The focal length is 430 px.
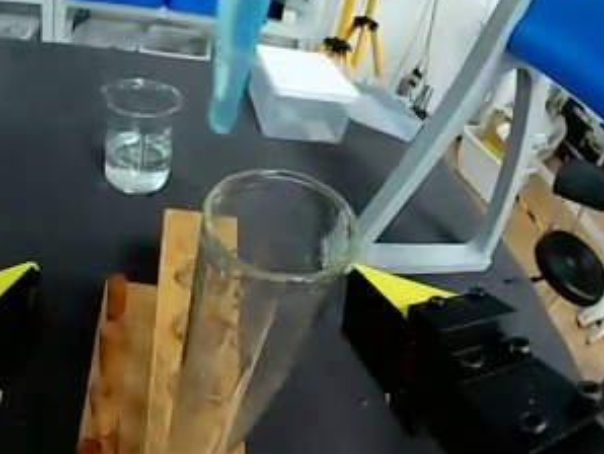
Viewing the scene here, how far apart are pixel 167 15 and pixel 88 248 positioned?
4.887 feet

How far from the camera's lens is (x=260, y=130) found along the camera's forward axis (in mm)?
484

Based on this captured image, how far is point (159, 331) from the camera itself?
16.9cm

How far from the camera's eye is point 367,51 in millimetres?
2308

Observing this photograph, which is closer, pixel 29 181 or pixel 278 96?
pixel 29 181

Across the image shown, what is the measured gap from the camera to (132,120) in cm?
29.4

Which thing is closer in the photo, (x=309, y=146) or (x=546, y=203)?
(x=309, y=146)

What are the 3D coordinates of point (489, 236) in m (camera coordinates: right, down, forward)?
(0.174, 0.017, 0.372)

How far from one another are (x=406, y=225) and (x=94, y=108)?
0.361 metres

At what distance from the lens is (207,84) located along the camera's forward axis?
542 millimetres

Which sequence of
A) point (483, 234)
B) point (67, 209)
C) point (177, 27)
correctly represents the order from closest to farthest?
point (67, 209) → point (483, 234) → point (177, 27)

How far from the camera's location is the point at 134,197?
1.133 ft

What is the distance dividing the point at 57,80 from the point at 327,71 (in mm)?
344

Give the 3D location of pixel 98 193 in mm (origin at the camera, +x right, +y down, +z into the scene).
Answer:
(-171, -24, 333)

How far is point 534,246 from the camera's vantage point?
6.362ft

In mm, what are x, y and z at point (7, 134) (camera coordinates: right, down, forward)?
(-290, -80, 344)

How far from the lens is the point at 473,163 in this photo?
7.050ft

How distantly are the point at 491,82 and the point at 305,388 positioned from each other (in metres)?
0.228

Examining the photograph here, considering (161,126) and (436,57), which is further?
(436,57)

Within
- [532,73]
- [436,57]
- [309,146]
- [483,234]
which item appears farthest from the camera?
[436,57]

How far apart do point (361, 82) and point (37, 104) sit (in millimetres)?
472

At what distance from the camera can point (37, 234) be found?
279 millimetres

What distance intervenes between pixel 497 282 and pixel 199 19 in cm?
152.3
